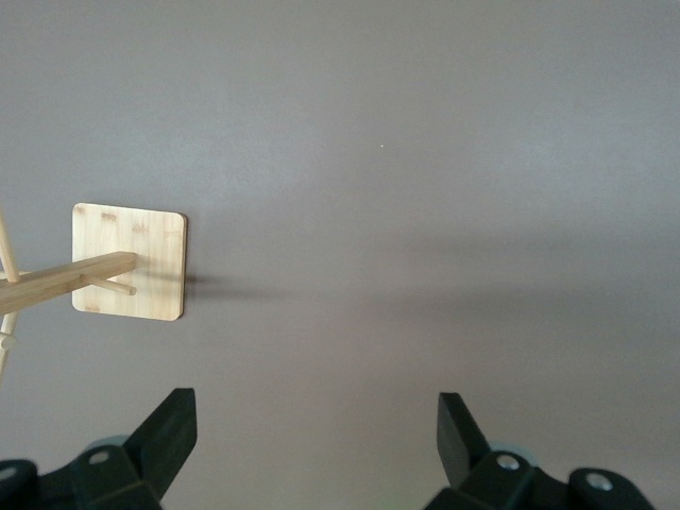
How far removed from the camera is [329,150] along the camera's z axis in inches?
22.92

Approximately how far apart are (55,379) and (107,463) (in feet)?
2.187

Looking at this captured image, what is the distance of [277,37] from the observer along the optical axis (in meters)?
0.560

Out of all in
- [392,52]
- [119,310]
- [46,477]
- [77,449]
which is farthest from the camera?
[77,449]

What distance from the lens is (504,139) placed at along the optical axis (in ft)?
1.900

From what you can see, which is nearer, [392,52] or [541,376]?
[392,52]

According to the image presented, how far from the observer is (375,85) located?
56.9 cm

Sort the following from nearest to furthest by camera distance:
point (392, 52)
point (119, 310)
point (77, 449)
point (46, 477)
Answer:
point (46, 477)
point (392, 52)
point (119, 310)
point (77, 449)

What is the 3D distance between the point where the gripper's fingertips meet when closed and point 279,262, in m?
0.453

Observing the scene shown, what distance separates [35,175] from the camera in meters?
0.588

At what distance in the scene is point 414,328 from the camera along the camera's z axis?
61.8 cm

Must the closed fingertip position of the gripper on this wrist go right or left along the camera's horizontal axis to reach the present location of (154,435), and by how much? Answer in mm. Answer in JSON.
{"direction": "left", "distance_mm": 45}

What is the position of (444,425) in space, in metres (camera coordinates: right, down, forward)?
(0.035, 0.058, 0.142)

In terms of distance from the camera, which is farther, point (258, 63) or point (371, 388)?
point (371, 388)

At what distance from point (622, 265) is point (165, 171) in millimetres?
681

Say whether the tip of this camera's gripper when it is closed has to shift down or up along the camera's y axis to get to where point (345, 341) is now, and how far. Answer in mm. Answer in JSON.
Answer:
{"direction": "down", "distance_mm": 61}

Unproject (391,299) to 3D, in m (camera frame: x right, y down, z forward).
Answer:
(0.071, 0.059, 0.612)

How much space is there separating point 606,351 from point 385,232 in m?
0.385

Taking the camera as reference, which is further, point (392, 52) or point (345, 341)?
point (345, 341)

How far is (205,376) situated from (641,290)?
0.670 metres

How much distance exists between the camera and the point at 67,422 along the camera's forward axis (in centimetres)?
64.2

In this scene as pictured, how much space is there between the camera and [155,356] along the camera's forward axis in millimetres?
627

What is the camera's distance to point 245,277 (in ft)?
1.999

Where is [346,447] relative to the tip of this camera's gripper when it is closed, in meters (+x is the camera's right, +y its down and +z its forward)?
(0.016, 0.234, 0.482)

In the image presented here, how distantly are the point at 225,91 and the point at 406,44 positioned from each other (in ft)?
0.846

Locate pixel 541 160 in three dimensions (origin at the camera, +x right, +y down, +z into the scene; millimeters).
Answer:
(282, -141, 583)

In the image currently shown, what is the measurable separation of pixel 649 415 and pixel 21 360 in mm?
976
